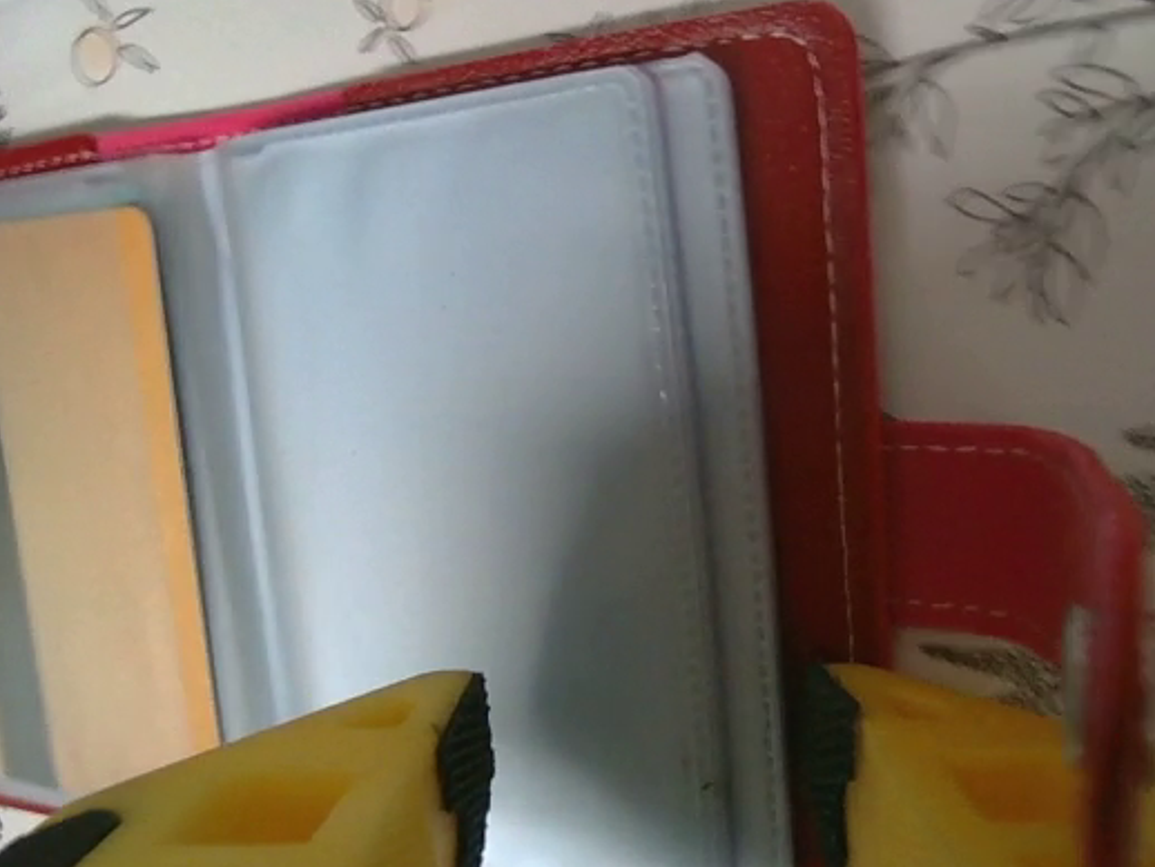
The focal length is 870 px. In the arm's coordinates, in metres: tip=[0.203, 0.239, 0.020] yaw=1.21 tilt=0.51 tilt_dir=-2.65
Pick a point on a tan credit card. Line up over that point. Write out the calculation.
Tan credit card: at (65, 560)
Where the gripper would land: (666, 689)
Offset right in the picture ≈ -0.095 m
Offset up in the picture ≈ 0.006 m
Picture right, in the arm's axes = (cos(yaw), sin(yaw)) = (cos(1.21), sin(1.21)) = (0.353, 0.936)
Picture up, in the arm's axes = (-sin(yaw), cos(yaw)) = (-0.936, 0.353)
Move = offset right * picture right + offset up * picture up = -0.095 * (0.353, 0.936) + 0.006 * (-0.936, 0.353) = (-0.039, -0.087) m
Target = tip + move = (0.203, 0.239) + (-0.039, -0.087) = (0.164, 0.152) m
Length of the move = sqrt((-0.039)^2 + (-0.087)^2) = 0.095 m
Lined up before moving (within 0.02 m)? 0.095 >= 0.02, so no
